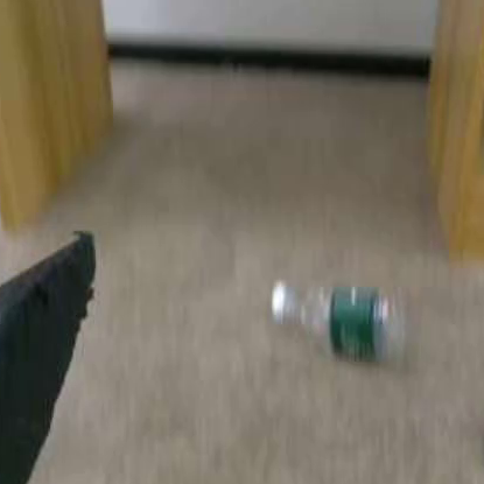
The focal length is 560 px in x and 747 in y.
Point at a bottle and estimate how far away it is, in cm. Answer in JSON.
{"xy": [357, 321], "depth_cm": 61.9}
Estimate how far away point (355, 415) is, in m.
0.59
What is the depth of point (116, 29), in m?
1.33
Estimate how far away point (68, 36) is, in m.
0.94
